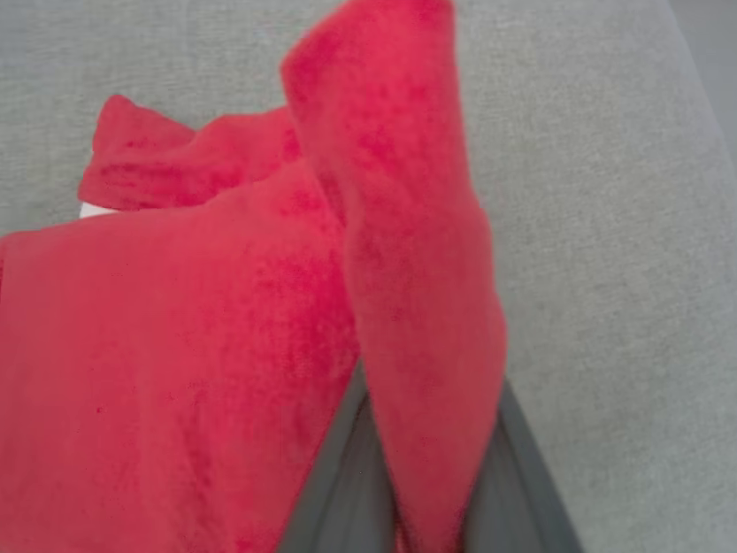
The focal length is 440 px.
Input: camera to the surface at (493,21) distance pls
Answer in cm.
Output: approx. 19.8 centimetres
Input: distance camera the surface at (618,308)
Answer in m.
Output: approx. 0.179 metres
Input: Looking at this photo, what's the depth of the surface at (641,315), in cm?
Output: approx. 17.8 centimetres
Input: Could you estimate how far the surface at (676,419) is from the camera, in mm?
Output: approx. 173 millimetres
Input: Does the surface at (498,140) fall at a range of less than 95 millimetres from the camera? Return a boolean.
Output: false
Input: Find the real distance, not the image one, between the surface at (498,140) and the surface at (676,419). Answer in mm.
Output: approx. 146 millimetres
